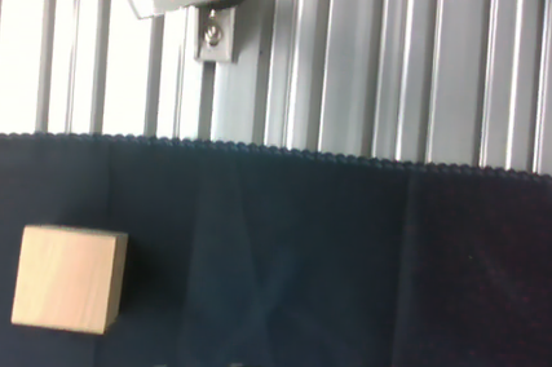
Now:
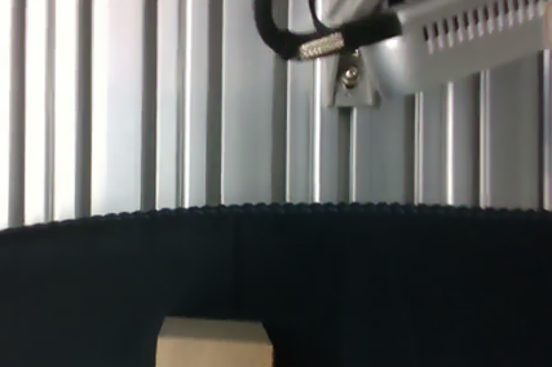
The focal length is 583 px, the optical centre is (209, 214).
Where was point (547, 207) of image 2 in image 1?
[370, 156]
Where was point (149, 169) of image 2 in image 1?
[43, 100]
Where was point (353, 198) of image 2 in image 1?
[210, 137]
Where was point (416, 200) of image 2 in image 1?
[261, 144]
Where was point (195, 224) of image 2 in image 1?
[76, 147]
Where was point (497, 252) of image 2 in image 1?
[322, 191]
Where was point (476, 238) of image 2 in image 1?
[306, 178]
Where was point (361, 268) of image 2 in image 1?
[210, 195]
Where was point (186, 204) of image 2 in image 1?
[72, 131]
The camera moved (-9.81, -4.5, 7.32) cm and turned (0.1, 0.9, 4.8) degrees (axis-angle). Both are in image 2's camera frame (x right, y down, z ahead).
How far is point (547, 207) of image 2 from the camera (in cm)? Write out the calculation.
Same point in image 1: (370, 156)
Lens distortion: small
Corrected for the turn = (370, 156) rotated by (-0.1, -0.9, -4.8) degrees = (355, 144)
Parallax in x = 355 - 547 = -192 px
Pixels from centre = 355 - 209 = 146 px
Depth = (focal length * move right - pixels from centre * move ahead) / parallax = (583 * (-9.81) - 146 * 7.32) / (-192) = (-5719.23 - 1068.72) / (-192) = -6787.95 / (-192) = 35.4 cm
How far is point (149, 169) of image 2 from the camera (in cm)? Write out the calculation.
Same point in image 1: (43, 100)
Lens distortion: small
Corrected for the turn = (43, 100) rotated by (-0.1, -0.9, -4.8) degrees = (24, 115)
Parallax in x = 24 - 149 = -125 px
Pixels from centre = 24 - 209 = -185 px
Depth = (focal length * move right - pixels from centre * move ahead) / parallax = (583 * (-9.81) - (-185) * 7.32) / (-125) = (-5719.23 - (-1354.2)) / (-125) = -4365.03 / (-125) = 34.9 cm
